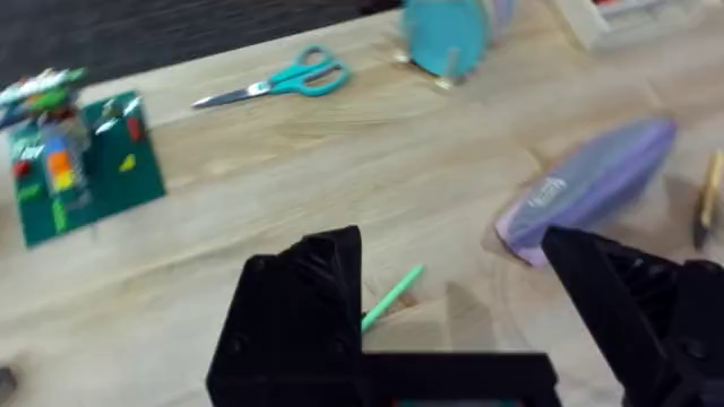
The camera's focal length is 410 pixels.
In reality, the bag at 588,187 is 80 millimeters wide.
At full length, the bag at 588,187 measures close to 217 millimeters.
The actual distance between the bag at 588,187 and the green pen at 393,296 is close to 227 millimeters.
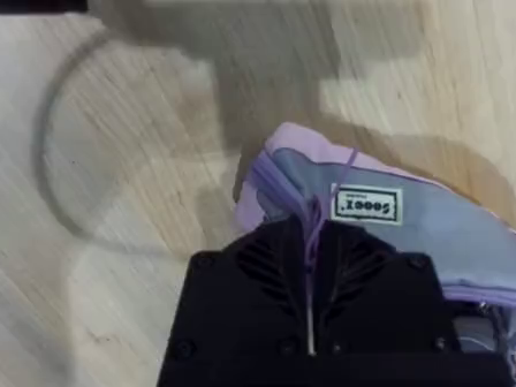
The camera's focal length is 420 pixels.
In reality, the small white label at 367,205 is 19 millimeters wide.
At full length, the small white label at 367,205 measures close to 36 millimeters.
